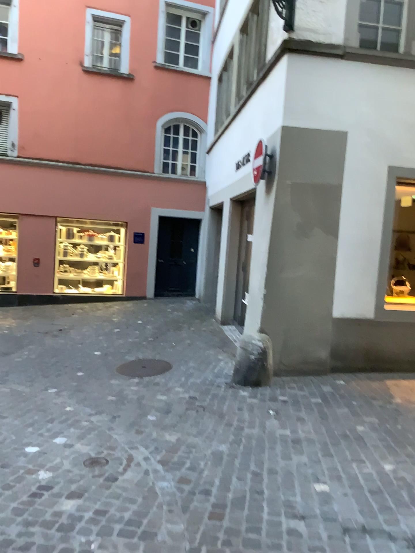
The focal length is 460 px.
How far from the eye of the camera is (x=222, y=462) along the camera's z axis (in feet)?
10.4

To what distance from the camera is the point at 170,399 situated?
4.44 m

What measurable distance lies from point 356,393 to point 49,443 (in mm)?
3022

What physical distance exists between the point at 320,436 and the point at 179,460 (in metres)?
1.16

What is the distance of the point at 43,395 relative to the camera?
447 centimetres

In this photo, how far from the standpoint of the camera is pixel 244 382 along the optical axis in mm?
4906

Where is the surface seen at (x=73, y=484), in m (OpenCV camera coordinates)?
(-0.80, 1.28, 2.77)

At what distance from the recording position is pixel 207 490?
2.79 metres

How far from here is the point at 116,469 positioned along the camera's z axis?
9.84ft

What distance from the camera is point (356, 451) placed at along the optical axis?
336cm

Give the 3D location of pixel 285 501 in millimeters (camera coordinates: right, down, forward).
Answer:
(457, 1342, 2684)

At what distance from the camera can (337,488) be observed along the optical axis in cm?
284

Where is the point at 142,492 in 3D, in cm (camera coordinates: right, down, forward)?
(-38, 131, 272)

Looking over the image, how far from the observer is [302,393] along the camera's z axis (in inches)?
186
